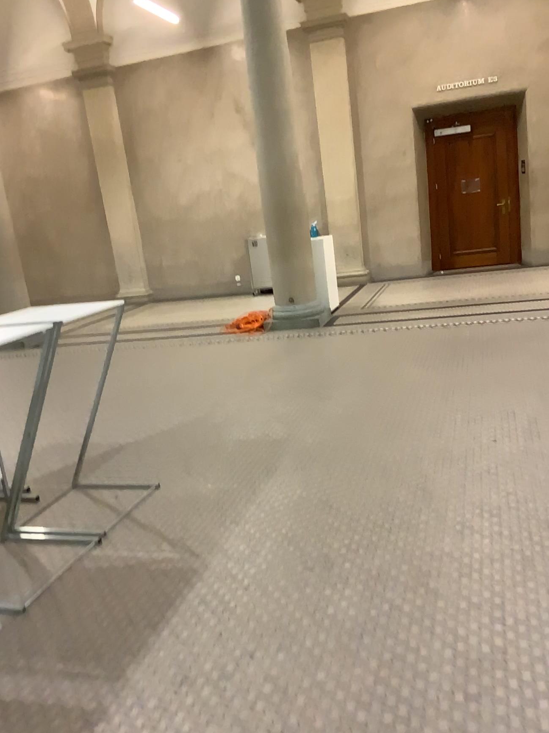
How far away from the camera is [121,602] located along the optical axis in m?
2.73

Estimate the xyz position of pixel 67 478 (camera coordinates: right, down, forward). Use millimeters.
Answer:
(-1275, 692, 4184)

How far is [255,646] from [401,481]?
145 centimetres

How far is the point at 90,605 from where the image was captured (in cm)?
273

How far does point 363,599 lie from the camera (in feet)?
8.37

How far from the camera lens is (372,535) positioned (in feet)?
9.90

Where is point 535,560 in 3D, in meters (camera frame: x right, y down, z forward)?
(1.03, 0.77, 2.66)

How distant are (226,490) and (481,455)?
4.64ft

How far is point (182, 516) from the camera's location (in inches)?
135

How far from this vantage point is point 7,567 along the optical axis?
3.17m

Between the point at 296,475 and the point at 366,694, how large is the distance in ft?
5.87

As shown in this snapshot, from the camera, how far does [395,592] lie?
101 inches

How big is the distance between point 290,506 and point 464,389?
2.03m

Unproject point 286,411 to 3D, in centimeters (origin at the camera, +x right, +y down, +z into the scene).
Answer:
(9, 33, 489)

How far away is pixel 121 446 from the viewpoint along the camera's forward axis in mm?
4630

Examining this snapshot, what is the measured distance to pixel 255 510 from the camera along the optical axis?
3.42 m

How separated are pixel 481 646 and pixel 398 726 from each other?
447 millimetres
